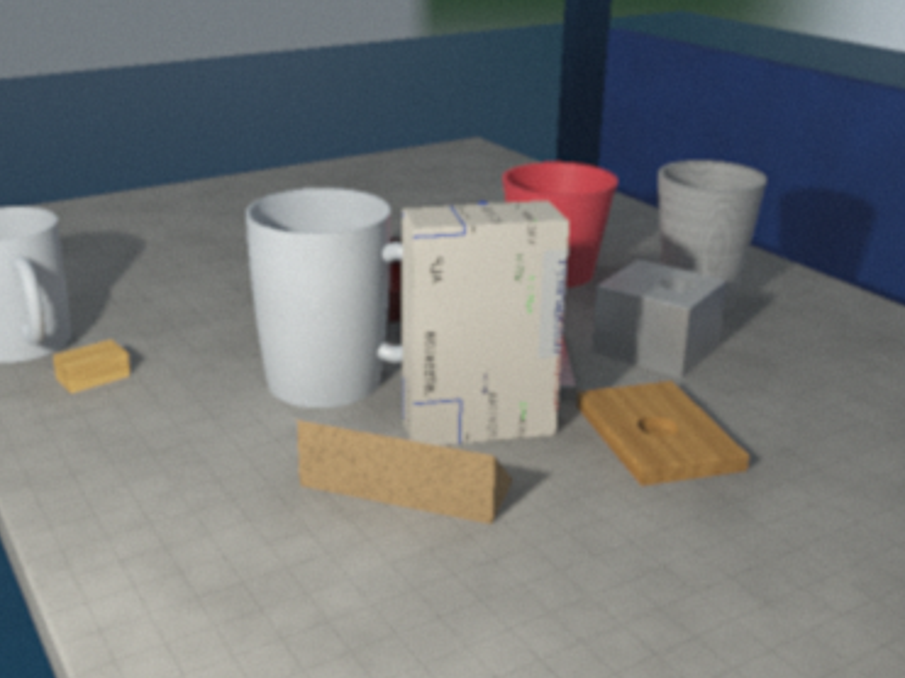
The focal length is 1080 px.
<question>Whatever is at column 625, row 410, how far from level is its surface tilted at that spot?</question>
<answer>About 1°.</answer>
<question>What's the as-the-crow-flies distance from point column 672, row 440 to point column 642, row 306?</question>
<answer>About 12.0 centimeters.</answer>
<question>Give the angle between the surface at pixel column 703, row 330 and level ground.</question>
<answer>About 90°.</answer>
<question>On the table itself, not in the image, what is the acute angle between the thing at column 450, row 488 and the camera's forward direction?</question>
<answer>About 73°.</answer>
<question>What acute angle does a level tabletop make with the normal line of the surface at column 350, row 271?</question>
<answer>About 2°.</answer>
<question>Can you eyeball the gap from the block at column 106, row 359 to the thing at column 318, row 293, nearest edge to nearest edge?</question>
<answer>About 8.9 centimeters.</answer>
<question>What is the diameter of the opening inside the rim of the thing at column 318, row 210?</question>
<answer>About 8.4 centimeters.</answer>
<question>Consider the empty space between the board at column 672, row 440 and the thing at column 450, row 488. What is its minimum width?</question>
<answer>About 6.5 centimeters.</answer>
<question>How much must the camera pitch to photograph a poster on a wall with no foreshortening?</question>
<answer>About 25°.</answer>
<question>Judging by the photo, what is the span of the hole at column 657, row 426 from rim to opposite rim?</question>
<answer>About 2.4 centimeters.</answer>
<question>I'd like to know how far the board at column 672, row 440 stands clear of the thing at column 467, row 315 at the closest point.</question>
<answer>About 2.3 centimeters.</answer>
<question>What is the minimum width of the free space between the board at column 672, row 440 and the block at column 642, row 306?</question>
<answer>About 2.6 centimeters.</answer>
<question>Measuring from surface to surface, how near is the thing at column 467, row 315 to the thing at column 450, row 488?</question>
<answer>About 1.3 centimeters.</answer>
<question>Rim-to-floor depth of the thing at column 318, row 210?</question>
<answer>About 10.8 centimeters.</answer>
